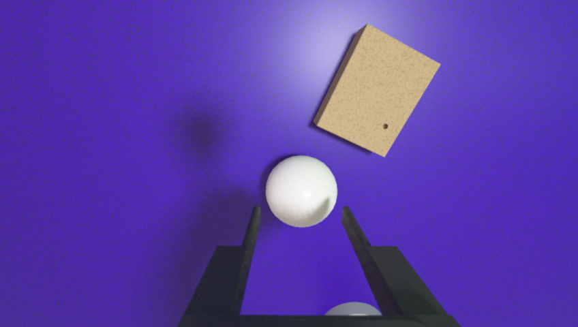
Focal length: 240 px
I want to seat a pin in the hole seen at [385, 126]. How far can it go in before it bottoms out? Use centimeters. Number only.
0.6
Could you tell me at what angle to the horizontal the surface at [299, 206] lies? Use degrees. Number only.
8
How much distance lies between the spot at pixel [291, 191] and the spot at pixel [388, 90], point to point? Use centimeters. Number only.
12.0
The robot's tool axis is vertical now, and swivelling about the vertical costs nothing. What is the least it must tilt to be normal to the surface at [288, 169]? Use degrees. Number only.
64
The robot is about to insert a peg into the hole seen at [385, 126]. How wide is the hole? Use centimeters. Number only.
0.5
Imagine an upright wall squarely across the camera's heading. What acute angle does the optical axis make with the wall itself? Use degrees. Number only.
18
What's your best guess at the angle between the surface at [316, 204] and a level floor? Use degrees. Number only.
20
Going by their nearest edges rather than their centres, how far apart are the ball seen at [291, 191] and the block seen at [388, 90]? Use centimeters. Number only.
2.7
